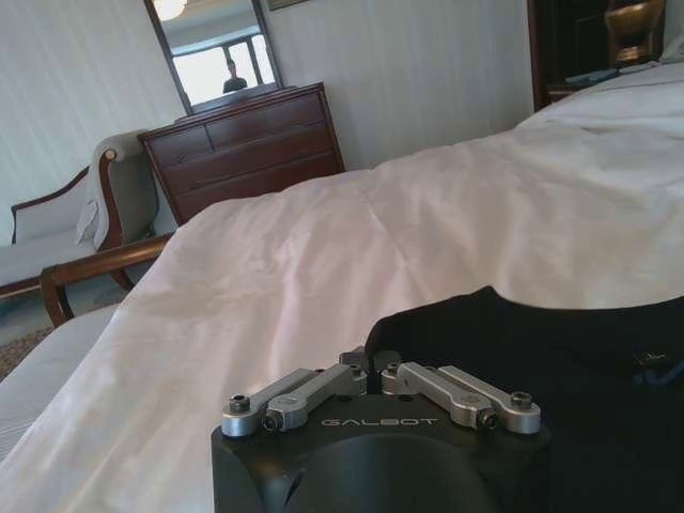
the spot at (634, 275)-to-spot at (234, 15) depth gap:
2.23 metres
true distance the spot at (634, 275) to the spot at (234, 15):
2.92 metres
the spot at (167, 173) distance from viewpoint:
2.56 metres
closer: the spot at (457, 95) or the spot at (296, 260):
the spot at (296, 260)
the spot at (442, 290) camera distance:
0.50 metres
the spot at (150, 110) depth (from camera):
2.83 metres
